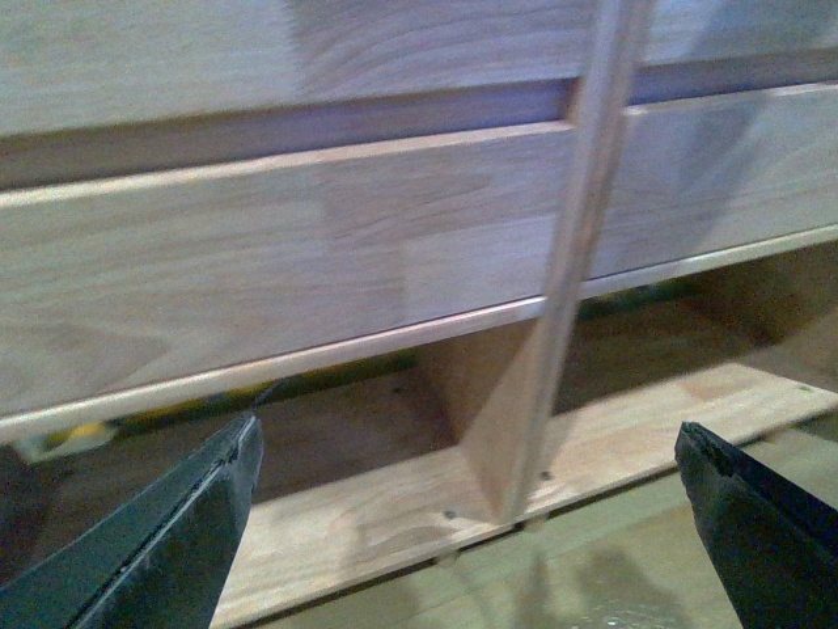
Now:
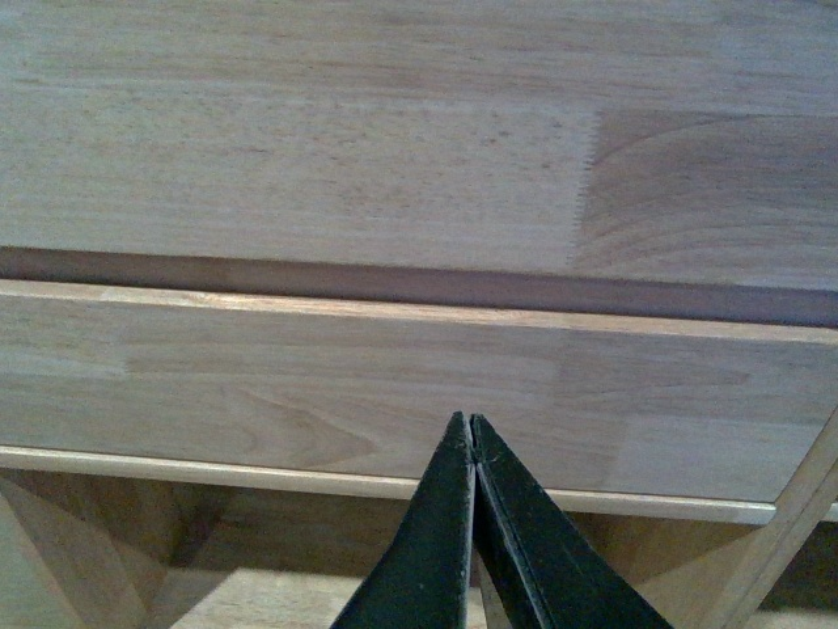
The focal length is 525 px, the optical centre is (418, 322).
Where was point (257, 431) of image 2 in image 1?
[22, 366]
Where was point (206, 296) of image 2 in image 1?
out of view
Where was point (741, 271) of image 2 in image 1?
[456, 72]
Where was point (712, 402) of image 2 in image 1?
[469, 211]
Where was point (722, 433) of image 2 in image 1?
[485, 239]
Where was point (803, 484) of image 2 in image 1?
[558, 271]
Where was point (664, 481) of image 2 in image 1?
[453, 300]
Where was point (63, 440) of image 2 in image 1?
out of view
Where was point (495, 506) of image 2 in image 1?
on the gripper
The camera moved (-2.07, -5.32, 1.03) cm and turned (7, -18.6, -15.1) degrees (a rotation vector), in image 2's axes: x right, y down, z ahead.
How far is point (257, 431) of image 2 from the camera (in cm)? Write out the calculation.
In image 1: (22, 366)
Lens distortion: small
With the camera's turn undone = (22, 366) rotated by (-7, 18.6, 15.1) degrees = (234, 350)
Disparity in y = 350 - 431 = -81 px
Pixels from centre = 350 - 322 = 28 px
Depth = (focal length * move down - pixels from centre * move ahead) / disparity = (525 * (-5.32) - 28 * 1.03) / (-81) = (-2793 - 28.84) / (-81) = -2821.84 / (-81) = 34.8 cm
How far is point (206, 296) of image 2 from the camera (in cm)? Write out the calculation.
In image 1: out of view, so can't triangulate
Depth ≈ 29.4 cm
